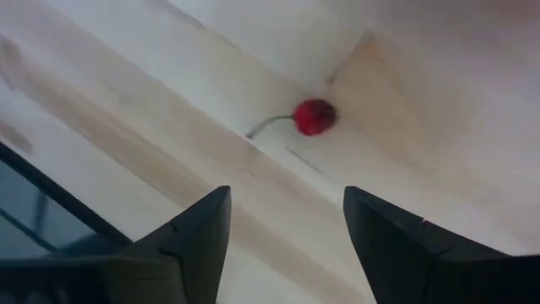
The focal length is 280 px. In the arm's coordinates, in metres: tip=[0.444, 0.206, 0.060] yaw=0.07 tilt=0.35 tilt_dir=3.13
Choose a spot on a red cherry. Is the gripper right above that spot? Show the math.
Red cherry: at (315, 117)
Spot straight below the gripper: (322, 152)
Offset right in the picture ≈ -0.002 m
Offset up in the picture ≈ 0.023 m
Picture right, in the arm's axes = (cos(yaw), sin(yaw)) = (cos(0.07), sin(0.07)) = (0.998, 0.070)
Picture up, in the arm's axes = (-sin(yaw), cos(yaw)) = (-0.070, 0.998)
Move = offset right * picture right + offset up * picture up = -0.002 * (0.998, 0.070) + 0.023 * (-0.070, 0.998) = (-0.004, 0.023) m
New position = tip + move = (0.444, 0.206) + (-0.004, 0.023) = (0.440, 0.229) m
Length of the move = sqrt((-0.004)^2 + 0.023^2) = 0.023 m
Lined up (within 0.02 m)? 0.023 >= 0.02, so no
